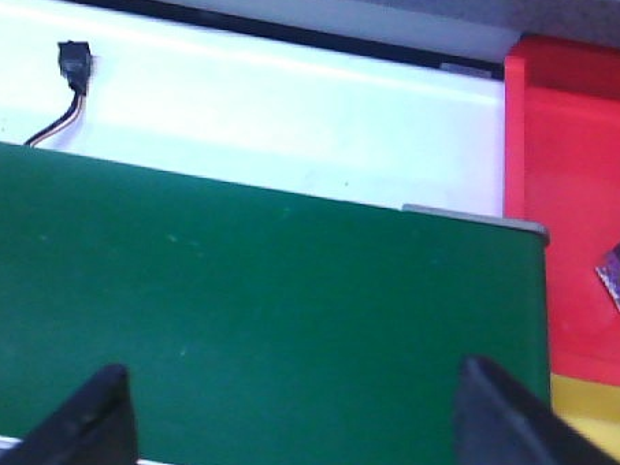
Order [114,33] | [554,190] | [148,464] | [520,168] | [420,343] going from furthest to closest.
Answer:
1. [114,33]
2. [554,190]
3. [520,168]
4. [420,343]
5. [148,464]

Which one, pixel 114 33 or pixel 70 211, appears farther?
pixel 114 33

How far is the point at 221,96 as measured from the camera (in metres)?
0.47

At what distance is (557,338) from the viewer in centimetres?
40.2

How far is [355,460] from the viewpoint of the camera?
0.958 ft

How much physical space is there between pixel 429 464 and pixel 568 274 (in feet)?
0.61

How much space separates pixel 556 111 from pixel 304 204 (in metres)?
0.24

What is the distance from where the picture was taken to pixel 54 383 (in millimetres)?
294

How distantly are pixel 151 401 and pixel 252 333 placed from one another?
5.4cm

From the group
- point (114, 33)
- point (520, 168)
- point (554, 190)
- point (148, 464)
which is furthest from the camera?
point (114, 33)

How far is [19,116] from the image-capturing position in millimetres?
443

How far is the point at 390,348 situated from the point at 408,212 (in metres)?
0.08

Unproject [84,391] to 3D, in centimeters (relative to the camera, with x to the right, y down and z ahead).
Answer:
(-3.3, 2.3, 9.7)

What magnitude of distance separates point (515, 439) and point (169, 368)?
0.24 m

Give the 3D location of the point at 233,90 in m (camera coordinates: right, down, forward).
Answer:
(-0.054, -0.100, 0.474)

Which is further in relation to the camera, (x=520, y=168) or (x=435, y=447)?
(x=520, y=168)

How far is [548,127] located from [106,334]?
338 mm

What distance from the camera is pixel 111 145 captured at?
1.444 ft

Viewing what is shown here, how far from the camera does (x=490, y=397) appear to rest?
0.10m

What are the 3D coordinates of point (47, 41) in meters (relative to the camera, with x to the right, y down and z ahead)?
(-0.188, -0.136, 0.478)

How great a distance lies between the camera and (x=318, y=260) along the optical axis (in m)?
0.34

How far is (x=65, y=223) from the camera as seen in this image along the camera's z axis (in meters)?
0.33
